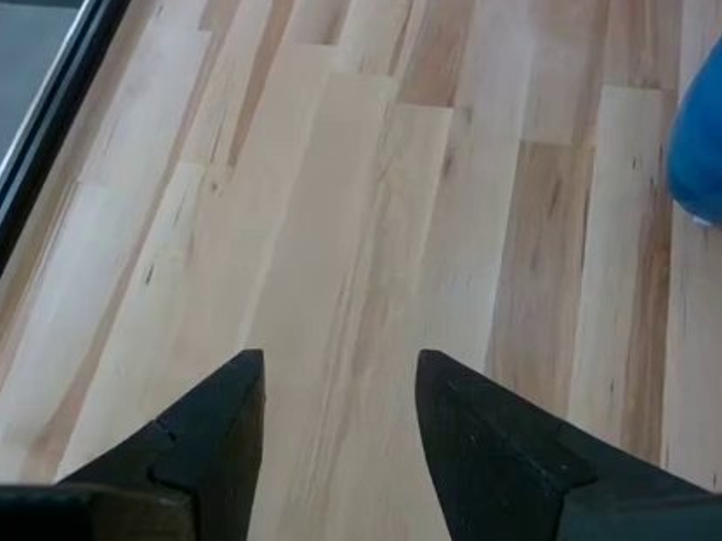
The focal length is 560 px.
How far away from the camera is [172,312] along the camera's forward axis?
33.8cm

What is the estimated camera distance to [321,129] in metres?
0.38

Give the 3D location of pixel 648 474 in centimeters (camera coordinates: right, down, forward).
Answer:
(3.2, 2.3, 6.6)

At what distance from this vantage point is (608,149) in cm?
36.0

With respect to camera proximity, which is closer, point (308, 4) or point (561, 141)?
point (561, 141)

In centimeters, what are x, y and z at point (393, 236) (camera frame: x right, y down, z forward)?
(1.8, -2.0, 34.8)

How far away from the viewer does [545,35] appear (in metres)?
0.40

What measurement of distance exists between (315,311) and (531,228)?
5.39 inches

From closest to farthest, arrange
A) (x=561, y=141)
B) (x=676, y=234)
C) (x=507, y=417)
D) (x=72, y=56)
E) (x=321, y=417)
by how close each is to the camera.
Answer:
(x=507, y=417), (x=321, y=417), (x=676, y=234), (x=561, y=141), (x=72, y=56)

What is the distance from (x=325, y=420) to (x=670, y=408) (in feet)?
0.58

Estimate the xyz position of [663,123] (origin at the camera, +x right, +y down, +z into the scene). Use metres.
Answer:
(0.183, -0.089, 0.365)

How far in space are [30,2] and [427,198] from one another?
191.9 centimetres

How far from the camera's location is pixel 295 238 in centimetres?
35.2

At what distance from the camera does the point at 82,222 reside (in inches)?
14.48

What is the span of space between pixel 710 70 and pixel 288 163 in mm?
231

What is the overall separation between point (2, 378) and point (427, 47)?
1.179ft

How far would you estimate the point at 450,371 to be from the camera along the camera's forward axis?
96 mm

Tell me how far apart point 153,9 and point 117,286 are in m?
0.24

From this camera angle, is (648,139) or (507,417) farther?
(648,139)

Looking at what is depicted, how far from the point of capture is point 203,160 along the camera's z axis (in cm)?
38.0

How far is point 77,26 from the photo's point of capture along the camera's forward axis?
424 millimetres

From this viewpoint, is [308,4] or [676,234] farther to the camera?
[308,4]

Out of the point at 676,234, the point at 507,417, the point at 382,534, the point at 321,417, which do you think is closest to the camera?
the point at 507,417
